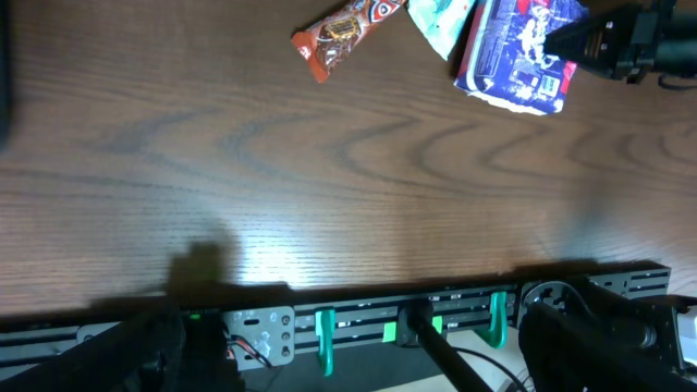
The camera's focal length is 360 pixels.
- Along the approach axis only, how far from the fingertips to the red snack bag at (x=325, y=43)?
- Counting only the direction the gripper points, the red snack bag at (x=325, y=43) is ahead of the jaw tips by 31.0cm.
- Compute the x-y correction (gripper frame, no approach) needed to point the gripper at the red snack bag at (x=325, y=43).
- To line the gripper up with the red snack bag at (x=325, y=43) in its own frame, it should move 2.6cm left and 5.5cm up.
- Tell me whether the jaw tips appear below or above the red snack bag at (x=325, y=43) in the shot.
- In the shot, the jaw tips are below the red snack bag at (x=325, y=43).
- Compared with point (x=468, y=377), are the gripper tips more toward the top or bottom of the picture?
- The gripper tips are closer to the top edge than point (x=468, y=377).
